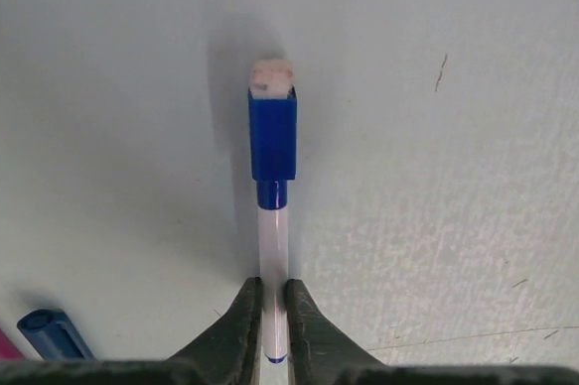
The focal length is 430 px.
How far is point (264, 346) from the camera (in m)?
0.09
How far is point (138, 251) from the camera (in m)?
0.14
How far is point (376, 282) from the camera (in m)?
0.16
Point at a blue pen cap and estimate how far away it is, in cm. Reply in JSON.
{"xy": [46, 327], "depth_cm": 14.8}
